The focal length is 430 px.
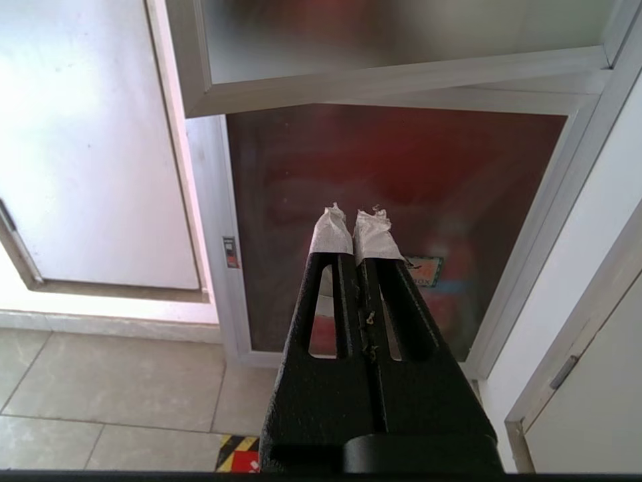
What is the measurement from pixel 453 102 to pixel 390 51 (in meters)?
0.204

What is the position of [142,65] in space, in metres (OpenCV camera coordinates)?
(-0.357, -0.349, 0.846)

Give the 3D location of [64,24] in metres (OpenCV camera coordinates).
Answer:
(-0.490, -0.413, 0.805)

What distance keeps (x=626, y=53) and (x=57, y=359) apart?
1.505 metres

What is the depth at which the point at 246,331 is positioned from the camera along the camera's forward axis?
1016 millimetres

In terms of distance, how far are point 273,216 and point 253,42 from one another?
0.406m

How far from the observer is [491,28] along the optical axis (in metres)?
0.508

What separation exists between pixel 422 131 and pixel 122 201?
2.485 ft

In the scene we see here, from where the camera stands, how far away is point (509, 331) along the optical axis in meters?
0.921

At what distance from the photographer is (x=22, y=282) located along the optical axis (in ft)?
4.008

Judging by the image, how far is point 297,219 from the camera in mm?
806

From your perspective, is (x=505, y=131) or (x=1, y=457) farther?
(x=1, y=457)

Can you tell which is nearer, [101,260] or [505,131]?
[505,131]

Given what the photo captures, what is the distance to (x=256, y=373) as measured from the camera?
1.250m

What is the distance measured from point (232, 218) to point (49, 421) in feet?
2.716

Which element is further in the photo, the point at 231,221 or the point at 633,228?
the point at 231,221

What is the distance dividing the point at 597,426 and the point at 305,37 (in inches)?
26.61

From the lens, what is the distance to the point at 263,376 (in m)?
1.257

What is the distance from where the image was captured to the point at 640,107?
568 mm

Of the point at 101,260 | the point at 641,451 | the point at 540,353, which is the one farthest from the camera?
the point at 101,260

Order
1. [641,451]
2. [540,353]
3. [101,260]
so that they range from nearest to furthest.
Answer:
[641,451] → [540,353] → [101,260]

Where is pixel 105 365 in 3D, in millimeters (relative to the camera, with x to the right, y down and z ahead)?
(-641, 370, 1256)

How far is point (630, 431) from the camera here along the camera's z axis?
1.862ft
